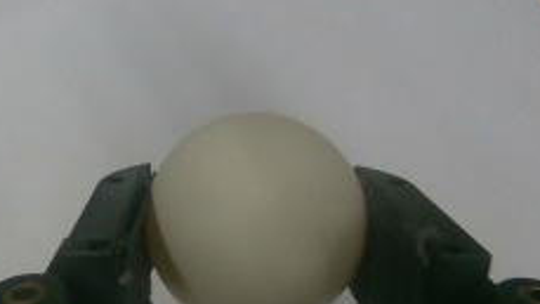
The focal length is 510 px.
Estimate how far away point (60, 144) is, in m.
0.258
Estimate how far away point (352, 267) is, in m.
0.089
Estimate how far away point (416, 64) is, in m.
0.302
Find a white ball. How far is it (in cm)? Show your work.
Position in the image: (258, 210)
Edge pixels: (151, 209), (364, 237)
Span in pixels = √((364 − 151)² + (237 − 209)²) = 215 px
Real span ≈ 3.7 cm
Depth = focal length × real span ÷ span in pixels = 510 × 3.7 ÷ 215 = 8.8 cm
